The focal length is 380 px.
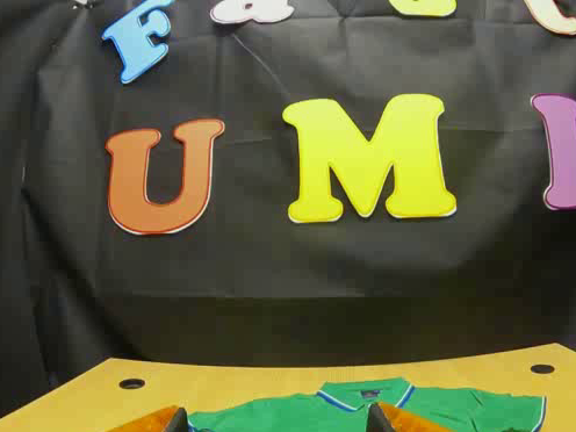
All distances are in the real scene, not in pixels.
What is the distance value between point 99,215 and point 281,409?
642 millimetres

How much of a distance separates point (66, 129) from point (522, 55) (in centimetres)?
116.6

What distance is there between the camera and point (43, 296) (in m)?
0.765

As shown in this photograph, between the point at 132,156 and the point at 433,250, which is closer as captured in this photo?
the point at 433,250

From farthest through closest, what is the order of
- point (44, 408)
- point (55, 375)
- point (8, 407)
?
point (55, 375), point (8, 407), point (44, 408)

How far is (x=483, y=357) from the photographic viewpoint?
2.094 ft

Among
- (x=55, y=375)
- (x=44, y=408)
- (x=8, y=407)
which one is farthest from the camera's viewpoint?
(x=55, y=375)

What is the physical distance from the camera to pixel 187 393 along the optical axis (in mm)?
569

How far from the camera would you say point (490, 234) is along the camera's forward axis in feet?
2.156

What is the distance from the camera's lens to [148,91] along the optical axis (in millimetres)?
869

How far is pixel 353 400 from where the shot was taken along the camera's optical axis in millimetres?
515

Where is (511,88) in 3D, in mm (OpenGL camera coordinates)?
(508, 352, -701)

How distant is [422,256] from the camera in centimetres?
67.1

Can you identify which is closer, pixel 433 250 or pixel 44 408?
pixel 44 408

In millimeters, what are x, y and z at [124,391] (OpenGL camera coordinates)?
(-302, -355, -558)

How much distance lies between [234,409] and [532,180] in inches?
29.77

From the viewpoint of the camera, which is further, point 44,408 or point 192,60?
point 192,60

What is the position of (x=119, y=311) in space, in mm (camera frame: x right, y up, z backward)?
(-387, -238, -756)

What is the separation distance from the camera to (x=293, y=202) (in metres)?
0.747

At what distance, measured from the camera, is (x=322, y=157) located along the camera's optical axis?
0.748 meters

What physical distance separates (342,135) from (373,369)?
0.540m

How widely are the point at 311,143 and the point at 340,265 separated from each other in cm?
29.0

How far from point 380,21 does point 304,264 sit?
0.696 m
